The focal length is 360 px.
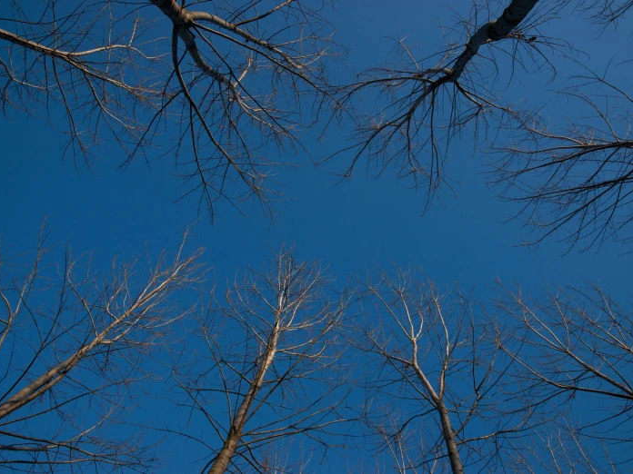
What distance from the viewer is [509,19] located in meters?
2.58

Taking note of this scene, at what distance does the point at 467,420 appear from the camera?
4.06 m

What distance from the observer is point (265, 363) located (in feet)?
13.8

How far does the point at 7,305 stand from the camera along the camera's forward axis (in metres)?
4.11

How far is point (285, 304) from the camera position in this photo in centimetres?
535

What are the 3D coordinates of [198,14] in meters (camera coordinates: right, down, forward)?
(-0.86, -1.62, 2.68)

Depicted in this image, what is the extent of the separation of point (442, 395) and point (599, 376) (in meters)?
1.76

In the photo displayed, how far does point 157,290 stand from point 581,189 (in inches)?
212

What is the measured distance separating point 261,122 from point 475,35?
6.29 feet

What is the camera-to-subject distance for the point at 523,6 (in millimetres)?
2468

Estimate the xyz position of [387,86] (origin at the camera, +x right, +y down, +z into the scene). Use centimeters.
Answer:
(67, -141, 343)

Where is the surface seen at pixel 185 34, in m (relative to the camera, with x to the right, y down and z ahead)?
(-0.96, -1.48, 2.68)

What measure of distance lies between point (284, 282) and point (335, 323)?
1136 mm

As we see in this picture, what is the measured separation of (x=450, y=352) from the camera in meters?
5.08

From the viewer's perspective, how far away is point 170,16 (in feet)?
8.44

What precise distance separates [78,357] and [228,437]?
196cm

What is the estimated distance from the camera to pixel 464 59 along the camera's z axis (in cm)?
302

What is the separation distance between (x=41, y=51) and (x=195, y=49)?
1.08 metres
